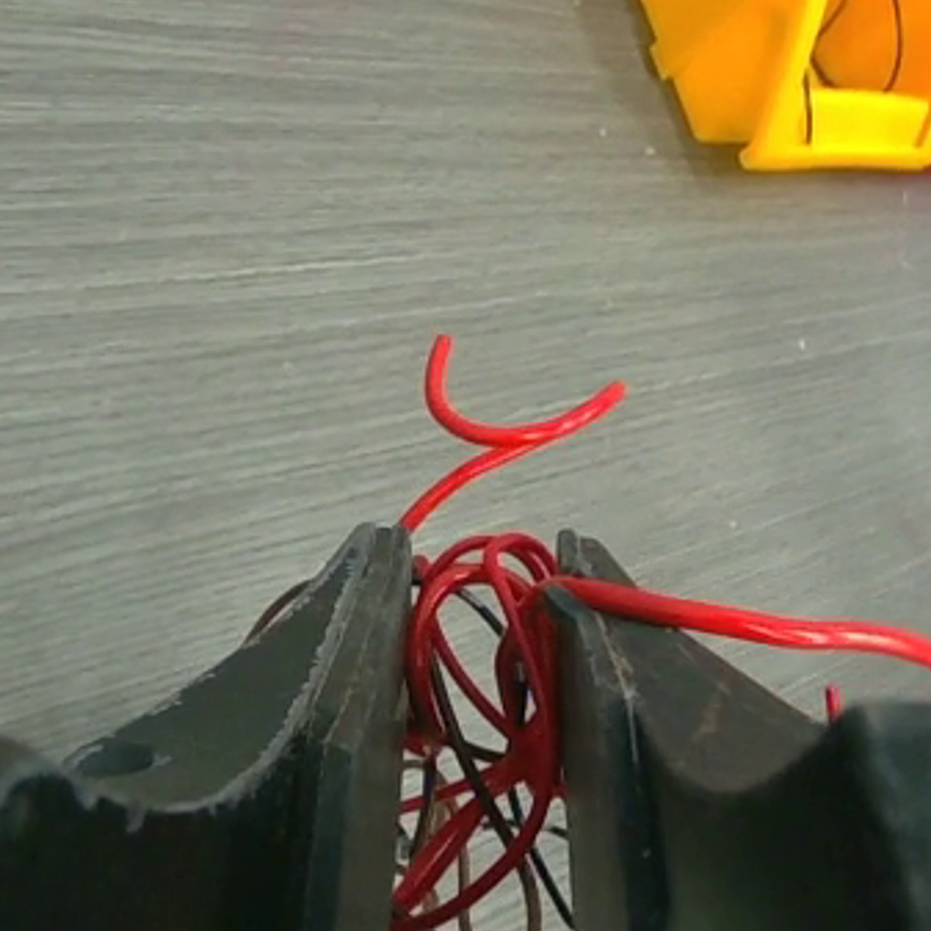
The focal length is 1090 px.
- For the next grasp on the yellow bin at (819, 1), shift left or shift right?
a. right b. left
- a.
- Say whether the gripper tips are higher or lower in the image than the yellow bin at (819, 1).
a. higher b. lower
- b.
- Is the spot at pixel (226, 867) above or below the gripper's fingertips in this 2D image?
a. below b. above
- a.
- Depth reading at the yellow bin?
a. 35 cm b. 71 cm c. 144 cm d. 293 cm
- a.
